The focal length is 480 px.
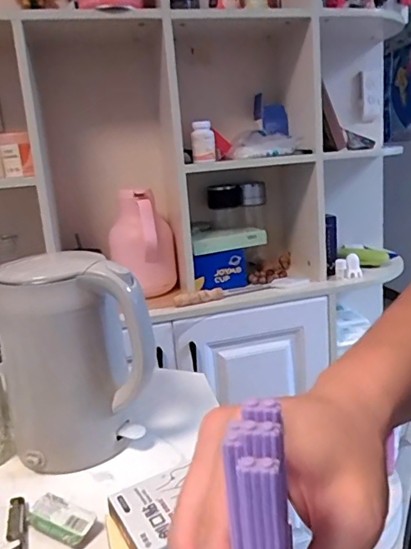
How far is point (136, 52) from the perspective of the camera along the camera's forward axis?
1.092 meters

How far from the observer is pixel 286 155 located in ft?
3.421

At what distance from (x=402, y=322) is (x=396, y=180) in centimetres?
217.2

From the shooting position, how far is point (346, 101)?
1.211 m

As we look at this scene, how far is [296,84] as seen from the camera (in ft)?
3.371

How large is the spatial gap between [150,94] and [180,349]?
26.10 inches

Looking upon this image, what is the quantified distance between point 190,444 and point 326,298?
22.02 inches

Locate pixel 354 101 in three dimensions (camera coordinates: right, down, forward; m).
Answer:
(0.399, -0.462, 1.235)

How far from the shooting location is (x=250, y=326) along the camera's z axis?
1049mm

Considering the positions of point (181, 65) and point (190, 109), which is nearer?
point (181, 65)

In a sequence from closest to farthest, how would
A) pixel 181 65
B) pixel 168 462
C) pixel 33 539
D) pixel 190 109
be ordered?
pixel 33 539, pixel 168 462, pixel 181 65, pixel 190 109

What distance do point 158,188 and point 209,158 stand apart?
0.324 m

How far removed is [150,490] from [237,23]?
3.292ft

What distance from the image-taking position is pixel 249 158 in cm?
101.8

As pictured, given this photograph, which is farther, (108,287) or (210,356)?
(210,356)

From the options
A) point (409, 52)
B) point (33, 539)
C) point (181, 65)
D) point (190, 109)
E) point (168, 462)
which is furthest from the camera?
point (409, 52)

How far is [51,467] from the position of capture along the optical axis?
0.585 meters

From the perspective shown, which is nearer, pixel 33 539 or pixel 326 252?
pixel 33 539

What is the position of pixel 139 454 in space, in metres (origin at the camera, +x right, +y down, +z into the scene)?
(-0.082, 0.224, 0.610)

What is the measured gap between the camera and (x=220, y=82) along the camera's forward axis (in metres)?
1.123

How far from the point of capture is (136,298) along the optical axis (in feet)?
1.960

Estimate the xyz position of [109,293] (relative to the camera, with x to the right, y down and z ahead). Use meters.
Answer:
(-0.110, 0.022, 0.562)

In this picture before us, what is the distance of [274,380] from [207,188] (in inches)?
19.00
